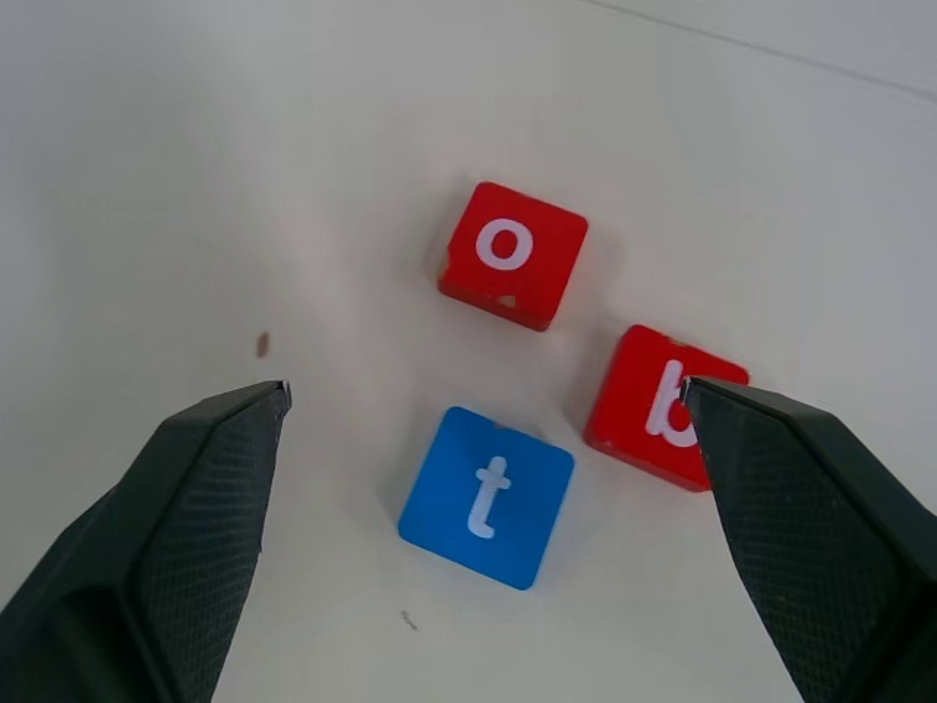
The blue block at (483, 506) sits 135 mm from the camera.
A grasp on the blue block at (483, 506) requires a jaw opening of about 33 mm.
